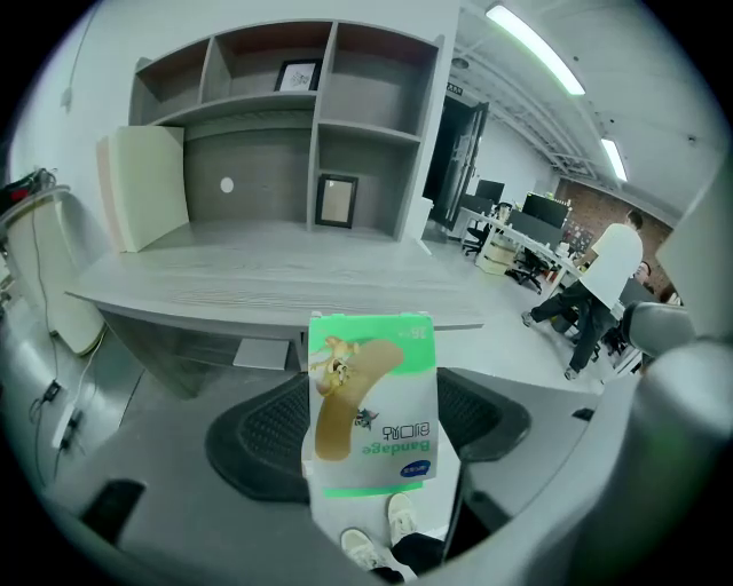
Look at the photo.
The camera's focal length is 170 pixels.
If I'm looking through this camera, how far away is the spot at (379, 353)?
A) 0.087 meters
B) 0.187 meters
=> A
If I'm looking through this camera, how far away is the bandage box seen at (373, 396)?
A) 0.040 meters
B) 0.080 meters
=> B
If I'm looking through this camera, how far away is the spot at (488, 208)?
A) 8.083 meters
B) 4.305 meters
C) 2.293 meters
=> C
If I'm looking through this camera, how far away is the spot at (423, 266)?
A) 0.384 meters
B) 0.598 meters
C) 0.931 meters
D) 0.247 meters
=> A
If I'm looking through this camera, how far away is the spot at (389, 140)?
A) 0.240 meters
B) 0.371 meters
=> B
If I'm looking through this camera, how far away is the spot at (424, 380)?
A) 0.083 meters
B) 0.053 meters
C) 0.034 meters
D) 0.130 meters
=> A
